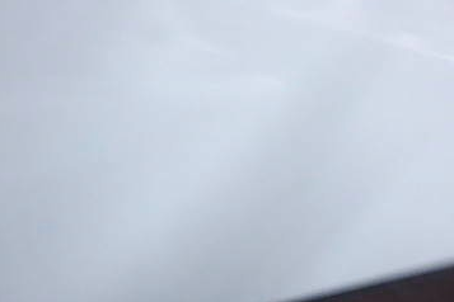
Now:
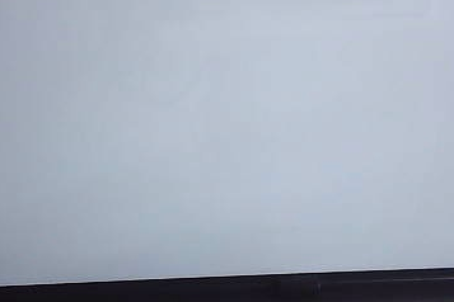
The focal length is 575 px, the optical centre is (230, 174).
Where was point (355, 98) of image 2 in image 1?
[39, 194]
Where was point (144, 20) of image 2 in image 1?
out of view
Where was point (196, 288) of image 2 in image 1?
out of view
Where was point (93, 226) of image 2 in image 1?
out of view
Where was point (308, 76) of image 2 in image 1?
out of view
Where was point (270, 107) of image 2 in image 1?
out of view
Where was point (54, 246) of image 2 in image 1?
out of view
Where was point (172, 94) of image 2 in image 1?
out of view
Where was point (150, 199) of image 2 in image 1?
out of view
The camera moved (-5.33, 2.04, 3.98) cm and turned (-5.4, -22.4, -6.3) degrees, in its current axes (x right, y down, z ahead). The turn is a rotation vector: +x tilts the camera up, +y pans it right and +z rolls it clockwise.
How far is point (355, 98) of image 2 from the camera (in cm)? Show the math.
Match in image 1: (39, 194)
Lens distortion: small
Without the rotation = (39, 194) rotated by (5.4, 22.4, 6.3) degrees = (272, 132)
Parallax in x = 272 - 355 = -83 px
Pixels from centre = 272 - 230 = 42 px
Depth = (focal length × move right - pixels from centre × move ahead) / parallax = (575 × (-5.33) - 42 × 3.98) / (-83) = (-3064.75 - 167.16) / (-83) = -3231.91 / (-83) = 38.9 cm
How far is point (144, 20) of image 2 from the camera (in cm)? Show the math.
Match in image 1: out of view, so can't triangulate
Estimated depth ≈ 37.0 cm
